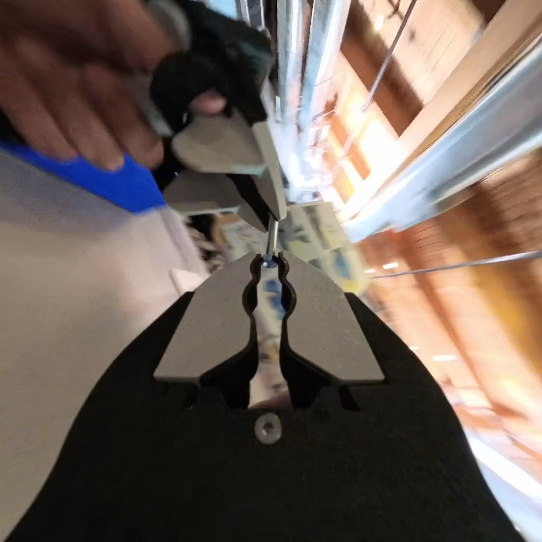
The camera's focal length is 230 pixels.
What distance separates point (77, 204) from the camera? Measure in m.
Depth: 0.292 m.
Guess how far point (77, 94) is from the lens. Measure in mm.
Estimated at 105 mm.
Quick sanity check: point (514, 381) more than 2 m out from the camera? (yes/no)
Yes
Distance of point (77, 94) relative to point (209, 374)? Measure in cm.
Roughly 13.8 cm in a straight line.
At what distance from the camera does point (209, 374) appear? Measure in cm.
The depth is 6.4 cm.
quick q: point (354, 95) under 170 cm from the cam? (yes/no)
No
